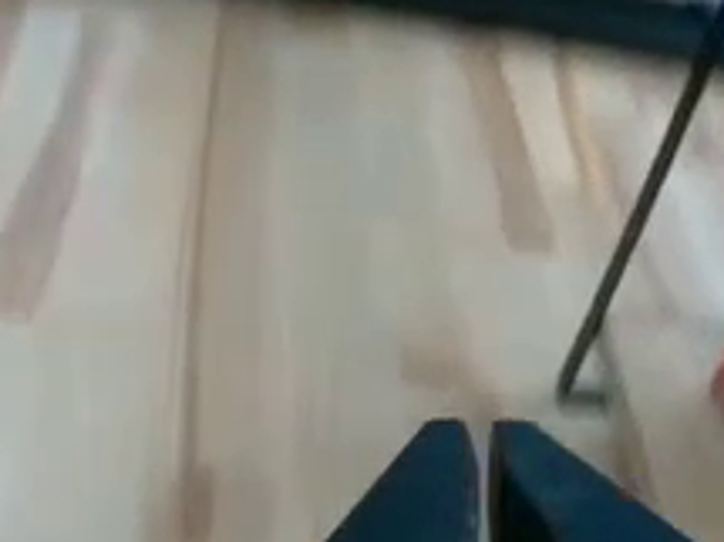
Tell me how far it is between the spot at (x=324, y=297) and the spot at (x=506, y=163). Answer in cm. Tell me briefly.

Just about 15.6 centimetres.

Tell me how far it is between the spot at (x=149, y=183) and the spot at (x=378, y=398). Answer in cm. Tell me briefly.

Just about 15.2 centimetres.

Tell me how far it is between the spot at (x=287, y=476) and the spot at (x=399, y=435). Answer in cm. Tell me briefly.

Just about 4.7 centimetres.

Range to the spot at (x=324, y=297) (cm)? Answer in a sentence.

It's about 45.5 centimetres away.

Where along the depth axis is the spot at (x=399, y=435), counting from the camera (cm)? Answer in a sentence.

I'd say 40.5 centimetres.

